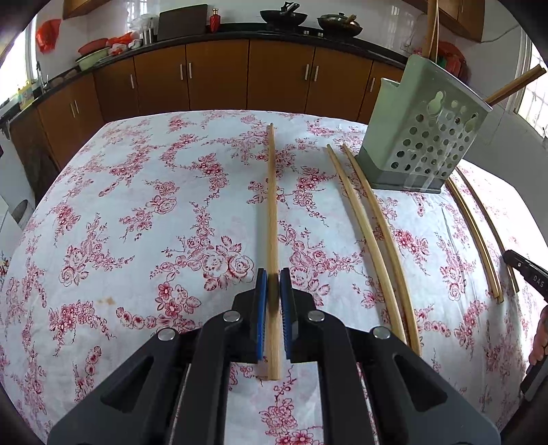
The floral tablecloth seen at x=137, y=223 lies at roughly 142 millimeters from the camera.
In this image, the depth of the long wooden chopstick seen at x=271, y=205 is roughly 163 millimeters.
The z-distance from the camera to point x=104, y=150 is 205 millimeters.
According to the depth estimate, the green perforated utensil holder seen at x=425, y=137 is 148 millimeters from the camera.
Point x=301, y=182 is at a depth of 187 millimeters.
